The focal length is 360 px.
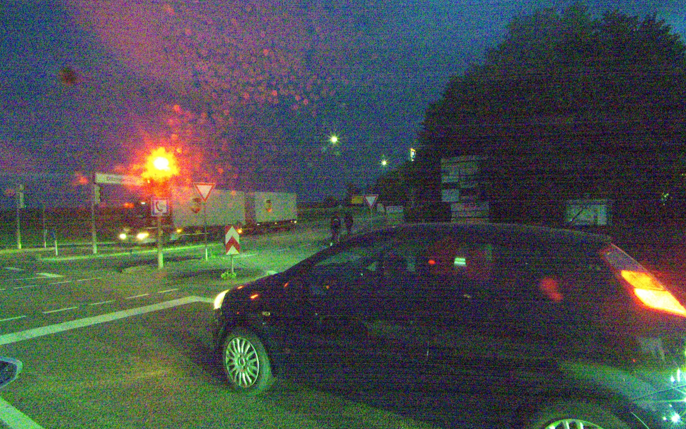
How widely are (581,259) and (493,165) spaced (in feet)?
68.3

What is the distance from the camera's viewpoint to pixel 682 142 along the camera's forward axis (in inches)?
681

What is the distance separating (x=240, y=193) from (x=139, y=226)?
367 inches

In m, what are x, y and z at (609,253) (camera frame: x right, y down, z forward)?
(1.47, 0.21, 1.99)

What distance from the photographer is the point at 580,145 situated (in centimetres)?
2178

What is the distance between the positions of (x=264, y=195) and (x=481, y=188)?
19.7 metres

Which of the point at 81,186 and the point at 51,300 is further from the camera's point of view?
the point at 81,186

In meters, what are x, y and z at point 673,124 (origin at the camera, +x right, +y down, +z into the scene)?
(14.82, -3.88, 16.29)

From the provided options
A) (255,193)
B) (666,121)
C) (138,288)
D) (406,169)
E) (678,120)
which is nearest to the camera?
(138,288)

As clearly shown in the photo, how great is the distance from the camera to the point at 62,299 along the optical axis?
23.3 ft

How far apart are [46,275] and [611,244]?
13.5m

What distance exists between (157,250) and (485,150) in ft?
64.9

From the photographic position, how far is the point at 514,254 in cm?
216

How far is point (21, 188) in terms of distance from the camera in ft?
68.9

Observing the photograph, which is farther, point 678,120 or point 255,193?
point 255,193

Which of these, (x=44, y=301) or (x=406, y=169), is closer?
(x=44, y=301)

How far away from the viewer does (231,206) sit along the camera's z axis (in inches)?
1200

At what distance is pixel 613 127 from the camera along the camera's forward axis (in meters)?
20.4

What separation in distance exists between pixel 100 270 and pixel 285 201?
2655 centimetres

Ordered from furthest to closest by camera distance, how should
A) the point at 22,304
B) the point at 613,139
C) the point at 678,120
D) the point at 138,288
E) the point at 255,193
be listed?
the point at 255,193
the point at 613,139
the point at 678,120
the point at 138,288
the point at 22,304

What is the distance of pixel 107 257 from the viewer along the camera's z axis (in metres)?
16.0

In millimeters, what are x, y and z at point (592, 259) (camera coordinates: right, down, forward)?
(1373, 237, 1980)

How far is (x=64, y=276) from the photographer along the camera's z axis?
34.4ft
